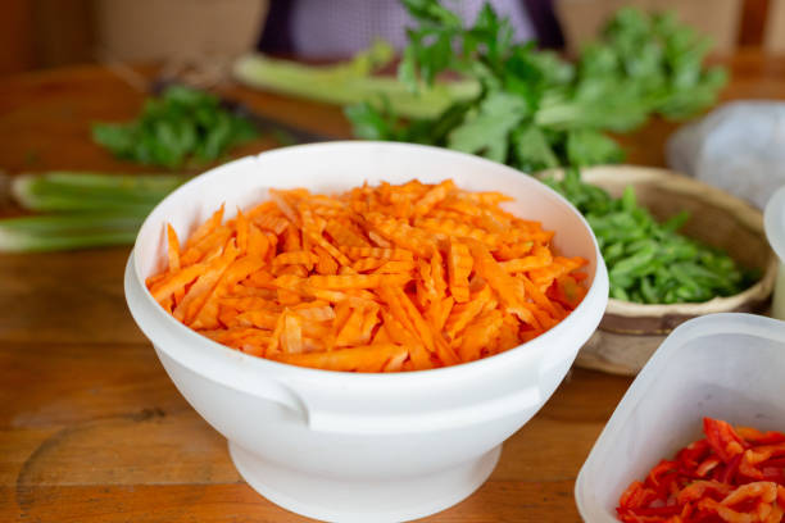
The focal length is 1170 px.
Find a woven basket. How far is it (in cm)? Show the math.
Location: (707, 227)
Opposite edges: (615, 373), (720, 191)
Size in pixels = √((720 − 615)² + (373 − 191)²) = 210 px
Physical size ≈ 14.7 cm
Depth = focal length × physical size ÷ size in pixels = 1170 × 14.7 ÷ 210 = 81.9 cm
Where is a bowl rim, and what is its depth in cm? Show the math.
Location: (353, 376)
Opposite edges: (126, 295), (607, 283)
Size in pixels = √((607 − 126)² + (295 − 283)²) = 481 px
Physical size ≈ 23.5 cm
Depth = focal length × physical size ÷ size in pixels = 1170 × 23.5 ÷ 481 = 57.2 cm
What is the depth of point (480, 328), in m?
0.61
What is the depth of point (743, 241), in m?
0.83
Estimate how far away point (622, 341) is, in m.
0.73
